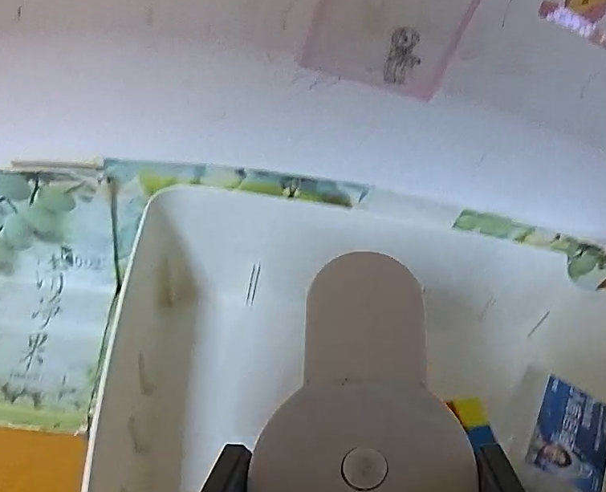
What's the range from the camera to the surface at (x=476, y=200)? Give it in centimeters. around 29.7 cm
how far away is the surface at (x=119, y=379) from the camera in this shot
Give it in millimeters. around 203 mm
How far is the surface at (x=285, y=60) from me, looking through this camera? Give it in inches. around 9.2 in
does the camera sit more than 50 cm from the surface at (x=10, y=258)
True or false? false
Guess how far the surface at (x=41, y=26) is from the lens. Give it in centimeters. around 20.5 cm
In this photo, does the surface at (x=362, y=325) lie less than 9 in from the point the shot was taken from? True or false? true
